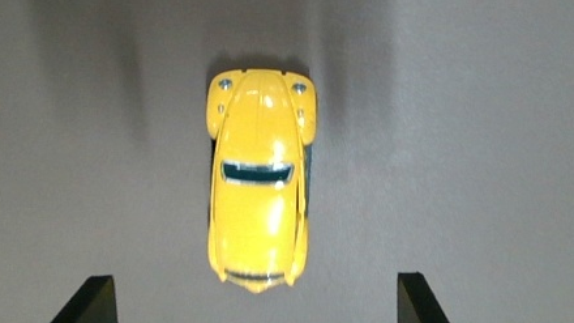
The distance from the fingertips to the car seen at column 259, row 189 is 4 centimetres.
